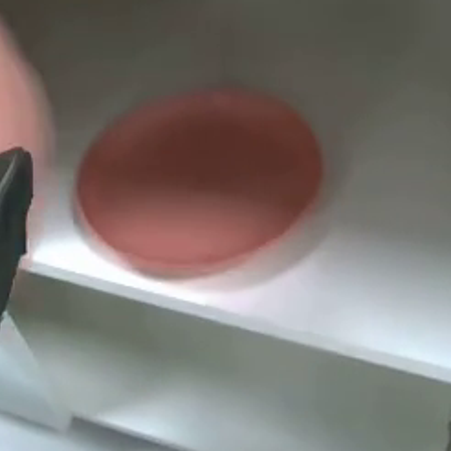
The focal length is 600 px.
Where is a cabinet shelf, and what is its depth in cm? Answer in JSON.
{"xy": [241, 307], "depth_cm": 37.7}
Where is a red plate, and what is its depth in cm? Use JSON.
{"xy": [202, 178], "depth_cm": 43.3}
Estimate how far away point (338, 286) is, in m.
0.383
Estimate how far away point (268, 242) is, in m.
0.388
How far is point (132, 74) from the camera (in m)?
0.556
